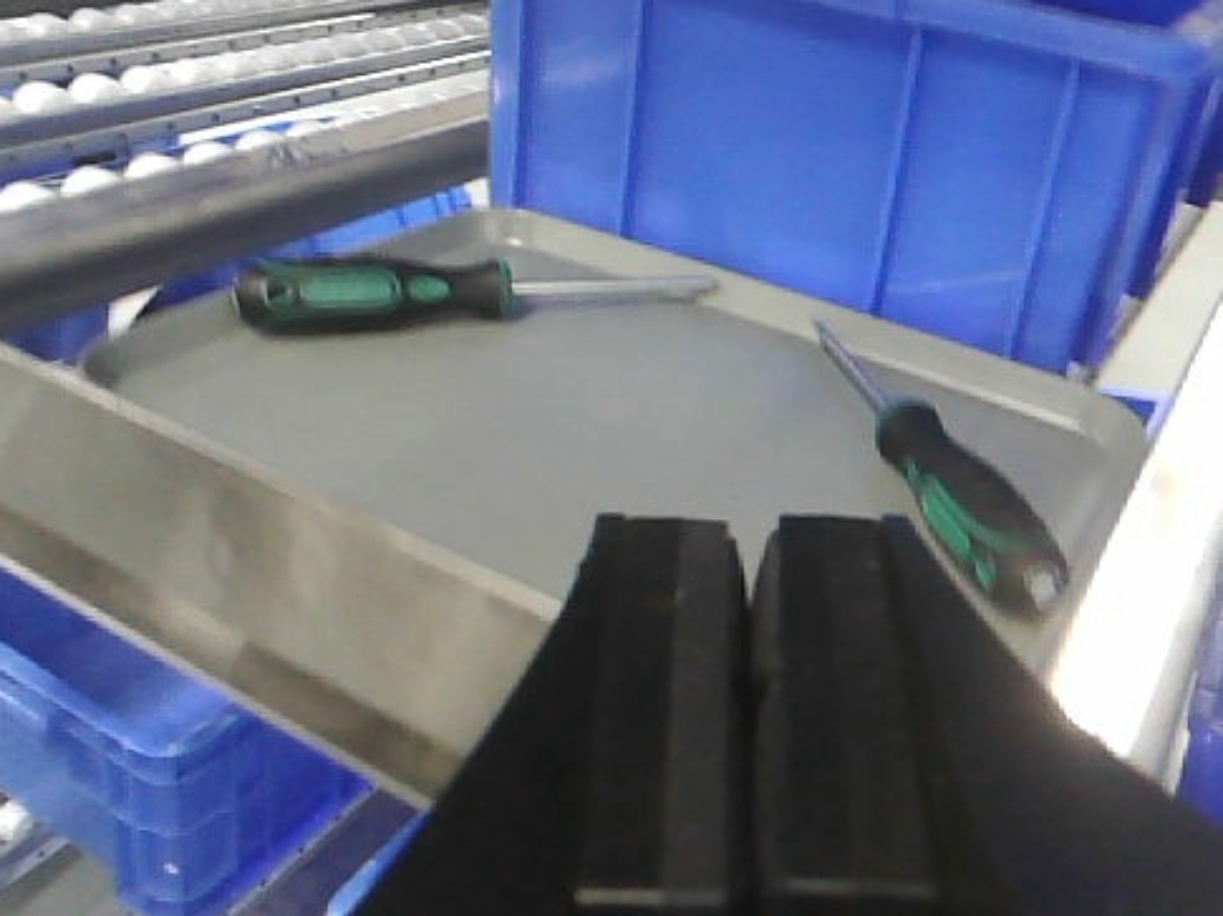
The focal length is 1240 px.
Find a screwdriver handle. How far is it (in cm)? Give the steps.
Location: (351, 291)
Edges: (235, 300), (510, 284)
Apparent size = √((510 − 235)² + (300 − 284)²) = 275 px
True size ≈ 10.8 cm
Distance = focal length × true size / apparent size = 1240 × 10.8 / 275 = 48.7 cm
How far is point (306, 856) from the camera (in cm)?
90.3
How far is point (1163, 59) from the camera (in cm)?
46.8
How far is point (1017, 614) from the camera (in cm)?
39.0
